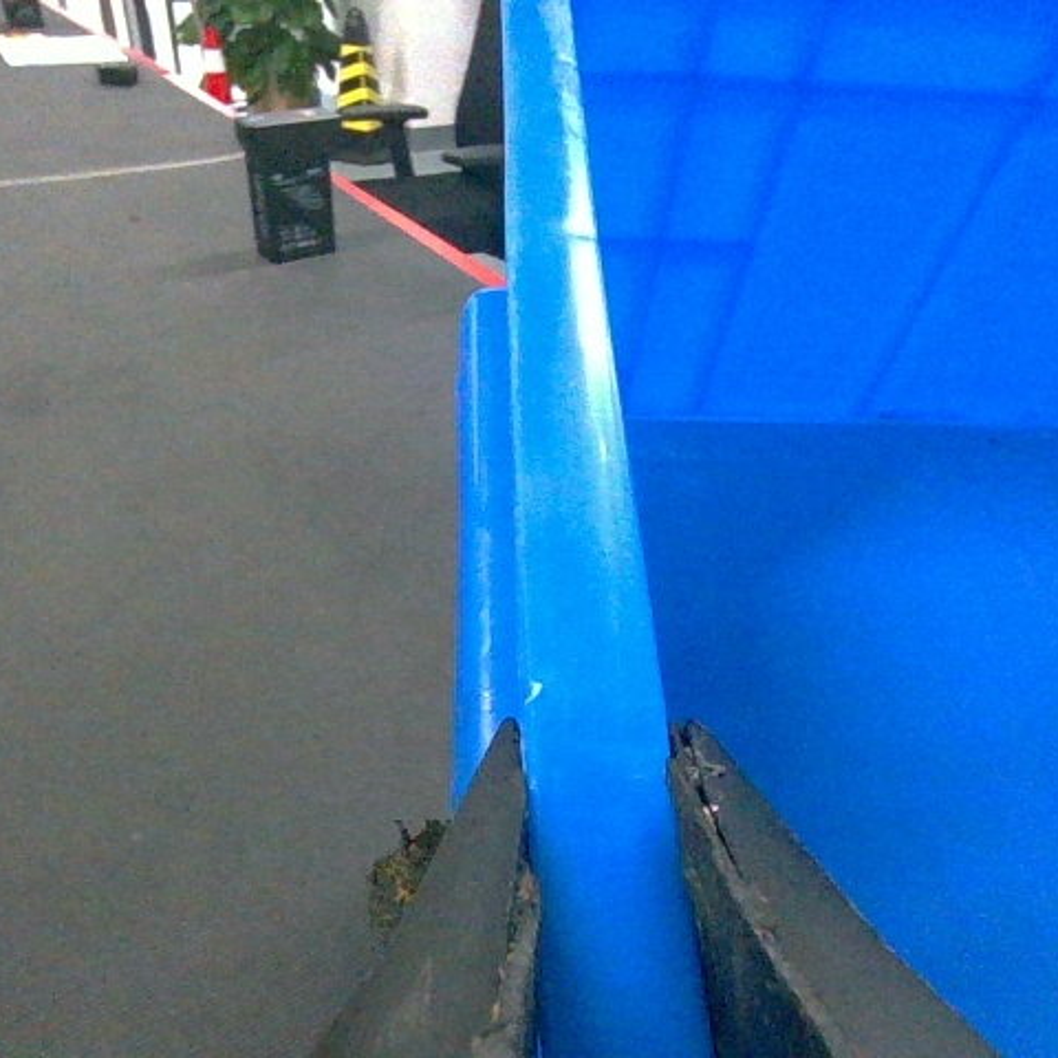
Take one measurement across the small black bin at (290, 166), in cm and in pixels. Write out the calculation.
Physical span ≈ 14.0 cm
Edges: (286, 113), (298, 256)
Span in pixels = √((298 - 286)² + (256 - 113)²) = 144 px
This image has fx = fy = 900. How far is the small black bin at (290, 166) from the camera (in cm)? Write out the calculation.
Distance = focal length · physical span / span in pixels = 900 · 14.0 / 144 = 87.5 cm
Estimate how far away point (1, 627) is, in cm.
48.5
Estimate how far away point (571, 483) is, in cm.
11.4
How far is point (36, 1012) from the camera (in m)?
0.317
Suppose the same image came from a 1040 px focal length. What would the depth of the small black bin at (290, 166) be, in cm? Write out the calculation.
Distance = focal length · physical span / span in pixels = 1040 · 14.0 / 144 = 101.1 cm
